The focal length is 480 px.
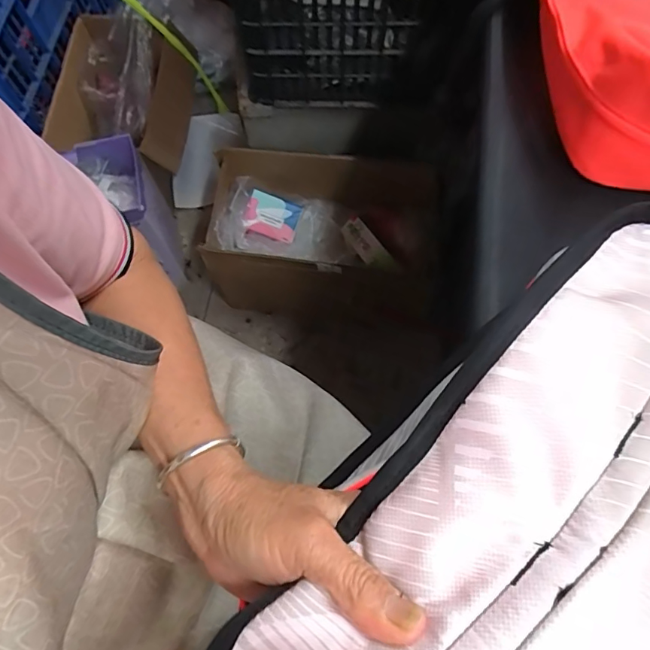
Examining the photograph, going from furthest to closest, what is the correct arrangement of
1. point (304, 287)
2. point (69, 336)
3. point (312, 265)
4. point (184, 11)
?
point (184, 11) → point (304, 287) → point (312, 265) → point (69, 336)

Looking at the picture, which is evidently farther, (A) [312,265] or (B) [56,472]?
(A) [312,265]

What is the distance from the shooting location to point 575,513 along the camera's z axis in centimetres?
20.8

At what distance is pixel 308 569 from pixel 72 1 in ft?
4.62

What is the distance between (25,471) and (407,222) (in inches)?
36.69

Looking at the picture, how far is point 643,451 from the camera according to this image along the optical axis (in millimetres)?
211

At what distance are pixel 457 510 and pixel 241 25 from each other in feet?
2.41

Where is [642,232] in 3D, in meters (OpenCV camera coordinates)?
(0.183, -0.054, 0.275)

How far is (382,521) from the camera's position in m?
0.23

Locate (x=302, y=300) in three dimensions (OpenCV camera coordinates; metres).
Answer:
(-0.051, -0.054, 1.056)

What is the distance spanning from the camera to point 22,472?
206mm

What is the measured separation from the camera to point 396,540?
0.728 ft

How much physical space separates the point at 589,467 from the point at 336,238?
0.91 metres

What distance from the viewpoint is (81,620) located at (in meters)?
0.28

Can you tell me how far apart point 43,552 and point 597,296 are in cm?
29.8

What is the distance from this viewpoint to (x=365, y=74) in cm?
78.1

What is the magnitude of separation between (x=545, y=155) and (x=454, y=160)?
19.36 inches

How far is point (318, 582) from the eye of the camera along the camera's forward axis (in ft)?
0.71

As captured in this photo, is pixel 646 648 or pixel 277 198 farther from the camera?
pixel 277 198

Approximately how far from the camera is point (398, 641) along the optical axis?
0.652 feet

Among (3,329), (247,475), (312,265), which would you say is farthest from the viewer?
(312,265)

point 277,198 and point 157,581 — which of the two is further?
point 277,198

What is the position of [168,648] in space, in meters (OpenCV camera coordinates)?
(-0.114, 0.235, 0.346)
